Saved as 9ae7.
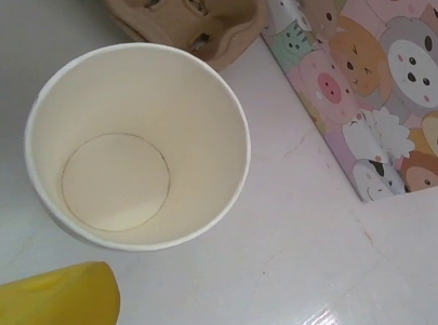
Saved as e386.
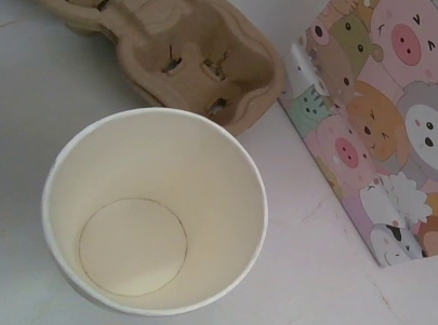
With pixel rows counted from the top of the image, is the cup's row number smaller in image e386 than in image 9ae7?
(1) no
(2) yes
(1)

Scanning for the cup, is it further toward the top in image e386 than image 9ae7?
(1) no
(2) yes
(1)

